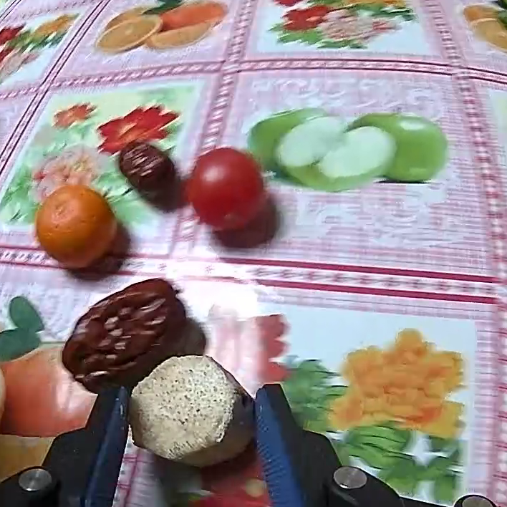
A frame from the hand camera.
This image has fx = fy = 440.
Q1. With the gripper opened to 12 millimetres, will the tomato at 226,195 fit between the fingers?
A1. Nope.

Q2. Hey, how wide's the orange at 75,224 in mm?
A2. 31 millimetres.

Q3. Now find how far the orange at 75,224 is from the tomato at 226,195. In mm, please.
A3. 58 millimetres.

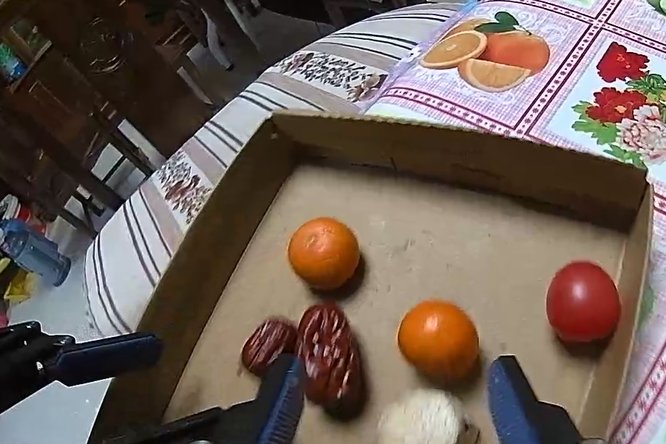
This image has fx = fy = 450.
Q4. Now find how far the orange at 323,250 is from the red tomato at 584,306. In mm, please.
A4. 114 millimetres.

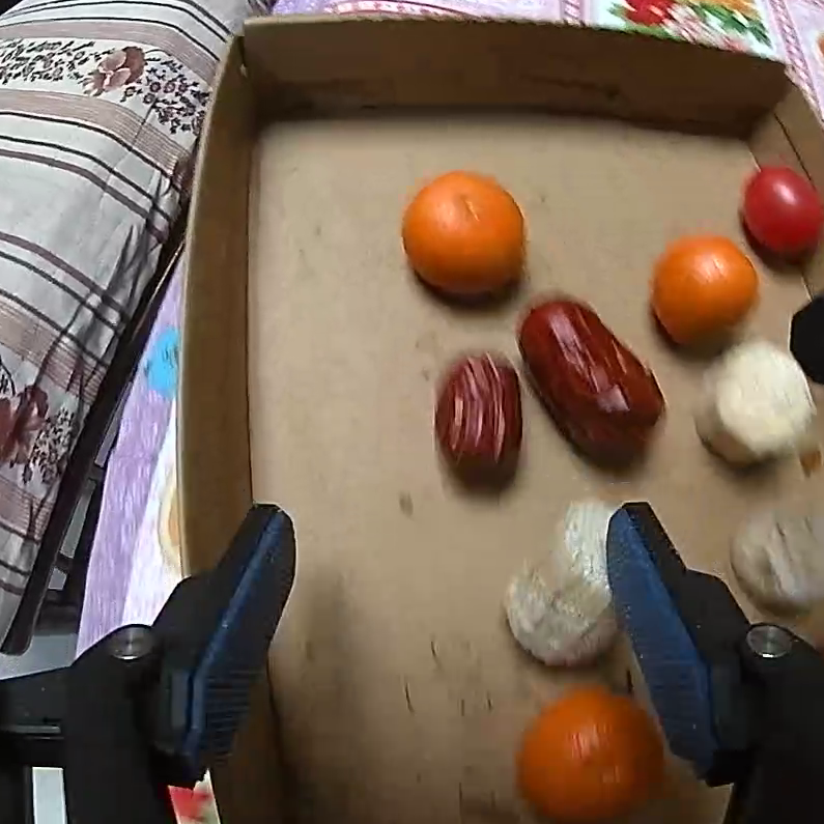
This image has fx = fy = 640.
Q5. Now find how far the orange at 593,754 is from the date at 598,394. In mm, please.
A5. 85 millimetres.

